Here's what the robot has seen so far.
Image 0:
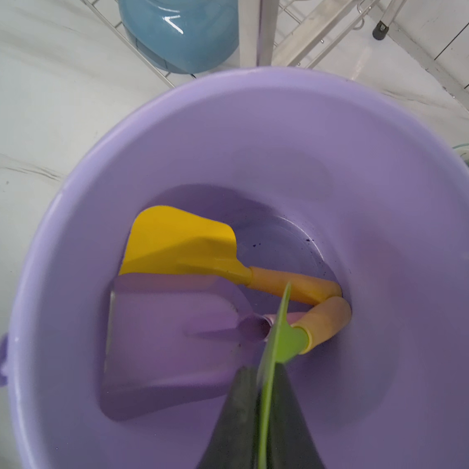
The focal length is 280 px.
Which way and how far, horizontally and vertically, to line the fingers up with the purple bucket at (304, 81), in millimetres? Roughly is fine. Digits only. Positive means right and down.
(+16, -85)
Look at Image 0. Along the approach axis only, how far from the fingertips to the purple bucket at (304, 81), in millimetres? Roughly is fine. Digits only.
59
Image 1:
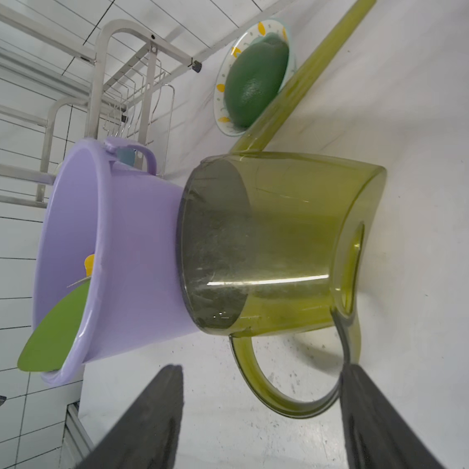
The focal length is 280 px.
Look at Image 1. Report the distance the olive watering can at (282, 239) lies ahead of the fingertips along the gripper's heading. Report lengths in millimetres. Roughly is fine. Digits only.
112
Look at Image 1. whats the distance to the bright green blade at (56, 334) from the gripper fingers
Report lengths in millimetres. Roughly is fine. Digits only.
237
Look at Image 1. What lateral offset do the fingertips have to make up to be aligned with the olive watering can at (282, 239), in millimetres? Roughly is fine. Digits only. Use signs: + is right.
+14
